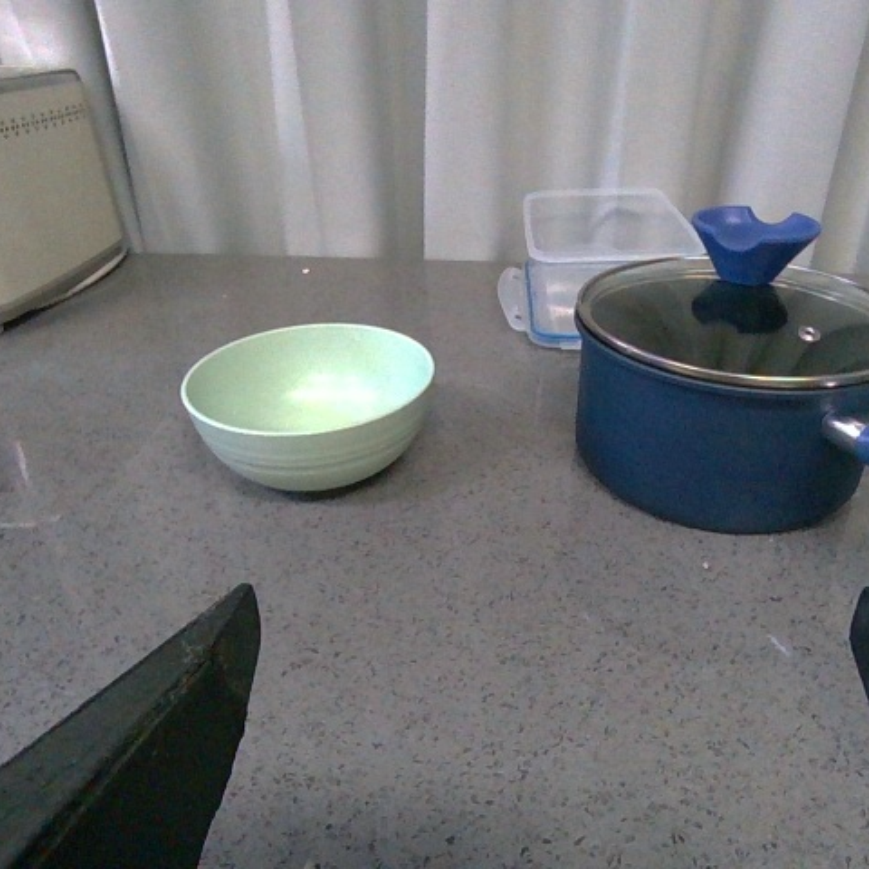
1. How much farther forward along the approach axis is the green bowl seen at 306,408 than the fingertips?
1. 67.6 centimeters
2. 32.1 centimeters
2
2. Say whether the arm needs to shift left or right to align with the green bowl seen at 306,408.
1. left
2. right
1
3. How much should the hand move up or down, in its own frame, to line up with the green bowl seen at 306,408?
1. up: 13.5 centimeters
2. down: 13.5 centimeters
2
